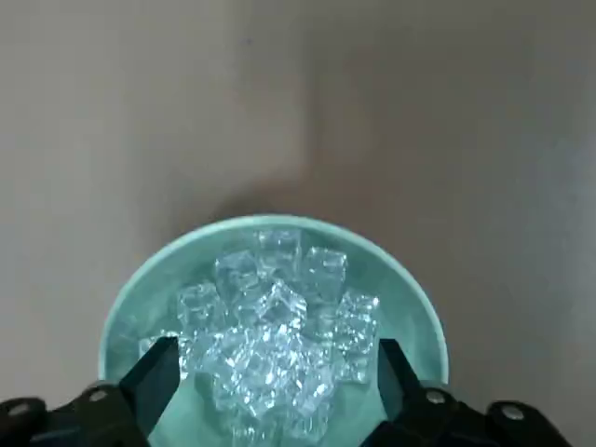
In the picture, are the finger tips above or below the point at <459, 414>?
In the picture, the finger tips are above the point at <459, 414>.

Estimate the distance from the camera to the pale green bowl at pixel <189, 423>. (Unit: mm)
About 170 mm from the camera.

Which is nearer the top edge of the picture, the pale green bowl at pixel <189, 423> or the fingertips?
The fingertips are nearer the top of the picture than the pale green bowl at pixel <189, 423>.

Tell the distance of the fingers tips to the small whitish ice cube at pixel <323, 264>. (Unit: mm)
The gap is 40 mm.

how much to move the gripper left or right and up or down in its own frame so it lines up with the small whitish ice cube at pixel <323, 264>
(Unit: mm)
The gripper should go 19 mm right and 34 mm up.

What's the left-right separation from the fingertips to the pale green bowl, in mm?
For the pale green bowl: 44 mm left.

